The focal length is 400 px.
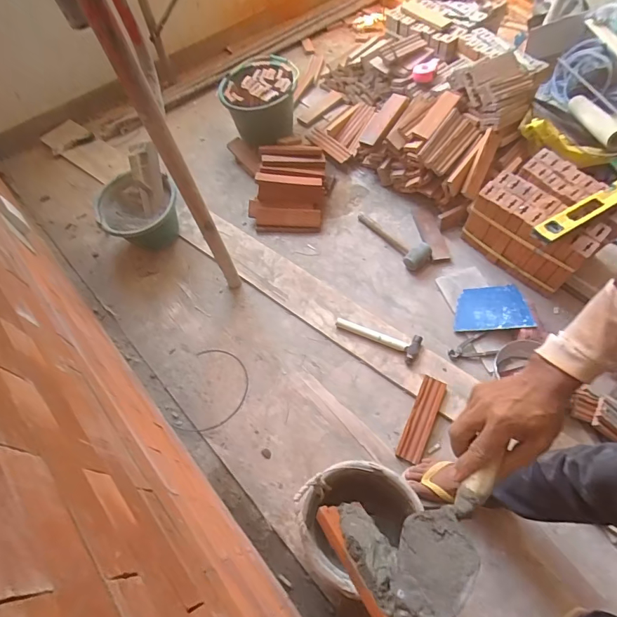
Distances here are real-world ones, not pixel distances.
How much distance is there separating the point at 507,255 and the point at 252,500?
3.400 ft

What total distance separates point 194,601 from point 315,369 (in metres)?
0.761

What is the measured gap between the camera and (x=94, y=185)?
1581 millimetres

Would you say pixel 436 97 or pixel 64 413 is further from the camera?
pixel 436 97

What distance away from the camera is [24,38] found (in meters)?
1.428

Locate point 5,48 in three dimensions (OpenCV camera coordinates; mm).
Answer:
(-1089, -934, 1444)

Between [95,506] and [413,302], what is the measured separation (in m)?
1.063

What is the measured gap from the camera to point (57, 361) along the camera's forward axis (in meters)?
0.600

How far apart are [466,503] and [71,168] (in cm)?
179.7

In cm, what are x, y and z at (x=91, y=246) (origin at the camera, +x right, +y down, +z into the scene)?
(-76.4, -21.8, 141.8)

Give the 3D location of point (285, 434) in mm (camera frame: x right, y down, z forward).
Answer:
(-63, 343, 1098)

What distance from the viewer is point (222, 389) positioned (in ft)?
3.818

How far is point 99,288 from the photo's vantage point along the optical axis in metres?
1.338

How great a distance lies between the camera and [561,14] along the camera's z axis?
164.8 cm

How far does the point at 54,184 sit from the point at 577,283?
1.878 m

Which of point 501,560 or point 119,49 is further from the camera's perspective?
point 501,560

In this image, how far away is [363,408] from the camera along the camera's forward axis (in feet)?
3.675

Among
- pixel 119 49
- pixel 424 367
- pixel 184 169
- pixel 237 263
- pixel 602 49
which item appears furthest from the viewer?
pixel 602 49

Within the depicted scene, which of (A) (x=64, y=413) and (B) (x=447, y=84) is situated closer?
(A) (x=64, y=413)

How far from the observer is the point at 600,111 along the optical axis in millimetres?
1496

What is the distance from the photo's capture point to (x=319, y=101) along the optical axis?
1765mm

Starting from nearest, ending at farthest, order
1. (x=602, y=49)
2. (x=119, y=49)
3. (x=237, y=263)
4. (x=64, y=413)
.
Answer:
(x=64, y=413) < (x=119, y=49) < (x=237, y=263) < (x=602, y=49)

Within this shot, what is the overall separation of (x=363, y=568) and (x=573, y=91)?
1.820 metres
